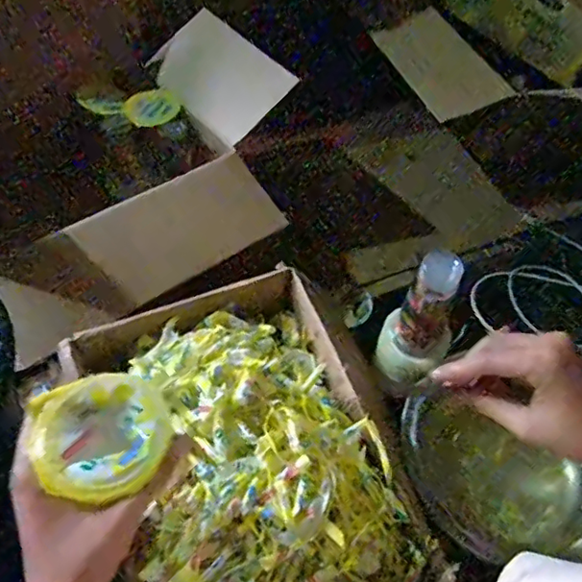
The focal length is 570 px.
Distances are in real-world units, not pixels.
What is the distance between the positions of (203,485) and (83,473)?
0.166 m

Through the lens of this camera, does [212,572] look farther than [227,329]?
No

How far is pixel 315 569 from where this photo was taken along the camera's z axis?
446 mm

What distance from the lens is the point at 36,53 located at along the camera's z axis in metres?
0.783

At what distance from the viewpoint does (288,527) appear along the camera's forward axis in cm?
43.2

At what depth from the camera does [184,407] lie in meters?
0.495

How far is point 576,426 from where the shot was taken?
1.135 ft

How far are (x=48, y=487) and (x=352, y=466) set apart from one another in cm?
27.1

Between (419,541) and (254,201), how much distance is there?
42.1cm

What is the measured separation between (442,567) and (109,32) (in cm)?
76.6

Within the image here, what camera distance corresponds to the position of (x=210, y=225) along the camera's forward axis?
2.315 ft

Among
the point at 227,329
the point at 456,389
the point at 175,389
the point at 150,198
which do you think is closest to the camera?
the point at 456,389

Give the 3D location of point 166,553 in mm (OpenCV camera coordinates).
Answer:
(-99, 209, 454)

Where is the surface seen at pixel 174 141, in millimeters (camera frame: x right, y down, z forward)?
(-158, -202, 772)

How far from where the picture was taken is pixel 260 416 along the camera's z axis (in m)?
0.503

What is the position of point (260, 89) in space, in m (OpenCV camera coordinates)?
(-0.043, -0.289, 0.820)

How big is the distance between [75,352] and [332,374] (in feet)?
0.828

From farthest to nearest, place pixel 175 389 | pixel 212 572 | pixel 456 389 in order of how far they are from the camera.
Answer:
pixel 175 389
pixel 212 572
pixel 456 389

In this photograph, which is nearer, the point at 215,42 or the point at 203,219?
the point at 203,219

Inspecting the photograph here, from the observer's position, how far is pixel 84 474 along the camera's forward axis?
0.304 metres

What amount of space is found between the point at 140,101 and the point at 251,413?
1.565ft

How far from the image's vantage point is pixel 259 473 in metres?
0.452

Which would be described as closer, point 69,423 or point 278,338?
point 69,423
